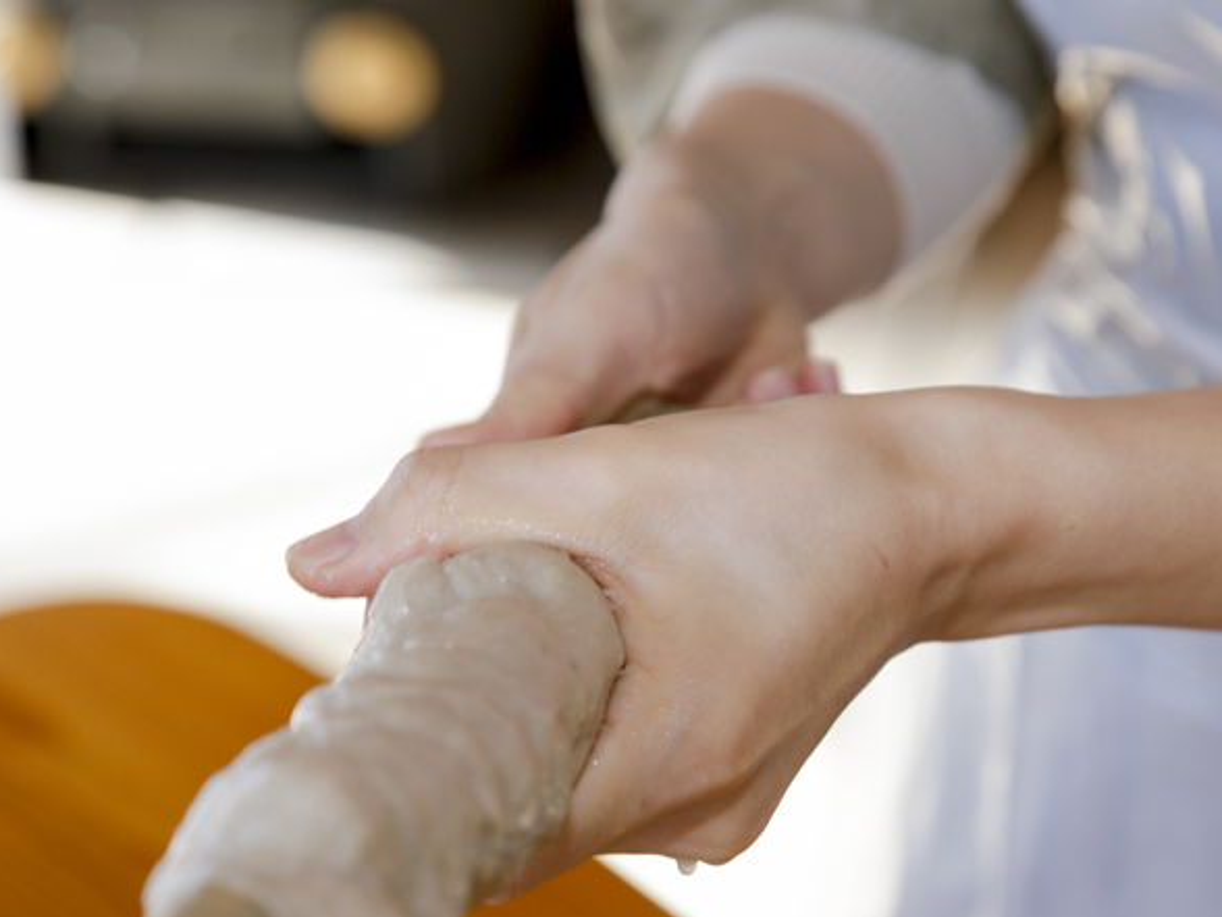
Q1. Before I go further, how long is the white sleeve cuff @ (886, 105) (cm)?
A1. About 9.3 cm.

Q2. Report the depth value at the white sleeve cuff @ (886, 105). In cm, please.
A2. 58.9 cm from the camera.

